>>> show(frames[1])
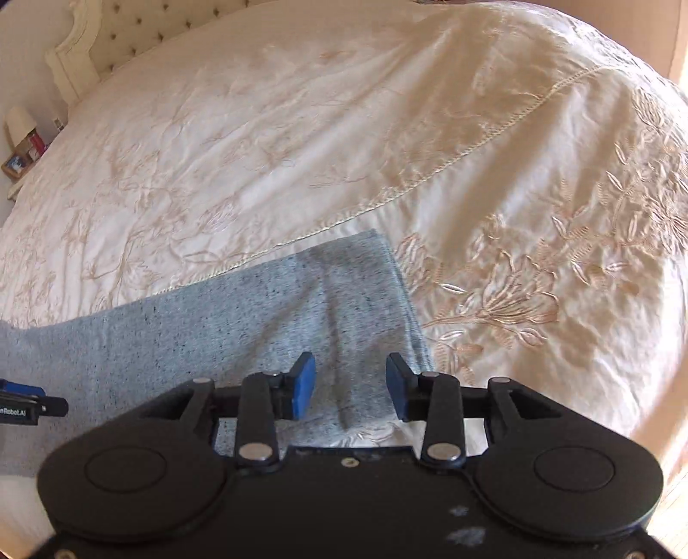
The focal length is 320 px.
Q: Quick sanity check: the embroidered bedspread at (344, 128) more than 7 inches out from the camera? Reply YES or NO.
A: YES.
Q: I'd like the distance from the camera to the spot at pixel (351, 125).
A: About 13.8 inches.
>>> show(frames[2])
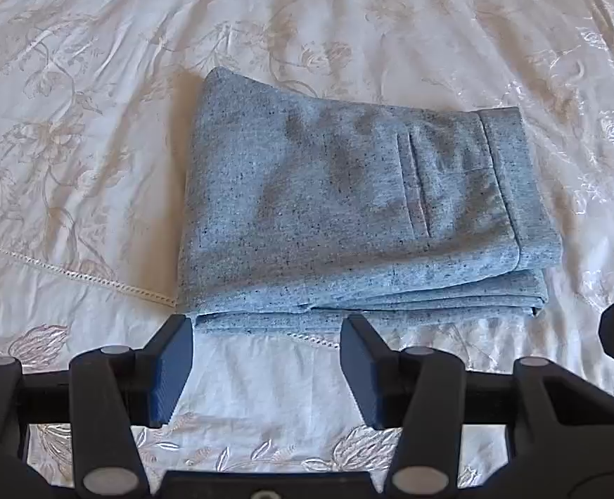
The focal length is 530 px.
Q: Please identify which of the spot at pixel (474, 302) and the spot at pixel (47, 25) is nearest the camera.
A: The spot at pixel (474, 302).
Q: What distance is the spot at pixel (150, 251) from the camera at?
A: About 16.1 inches.
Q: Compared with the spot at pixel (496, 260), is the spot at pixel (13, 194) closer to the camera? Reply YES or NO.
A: NO.
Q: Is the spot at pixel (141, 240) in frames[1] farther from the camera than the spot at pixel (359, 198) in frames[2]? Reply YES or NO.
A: NO.
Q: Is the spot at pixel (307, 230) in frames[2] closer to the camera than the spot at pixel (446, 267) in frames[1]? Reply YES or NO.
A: NO.
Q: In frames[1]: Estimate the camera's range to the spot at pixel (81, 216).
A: About 14.8 inches.
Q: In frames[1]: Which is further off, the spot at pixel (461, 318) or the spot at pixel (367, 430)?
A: The spot at pixel (461, 318).
